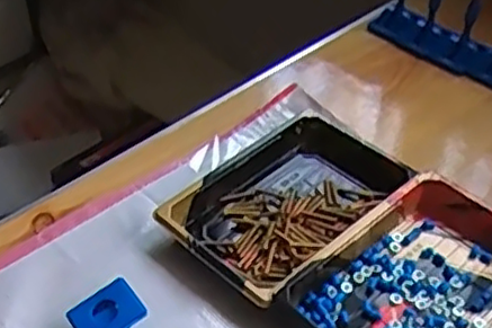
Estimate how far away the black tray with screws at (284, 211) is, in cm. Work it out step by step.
Edges: (207, 267), (363, 142)
Real size ≈ 14.1 cm
Size in the image = √((363 - 207)² + (267 - 142)²) = 200 px
Focal length ≈ 730 px
Depth = focal length × real size / size in the image = 730 × 14.1 / 200 = 51.5 cm
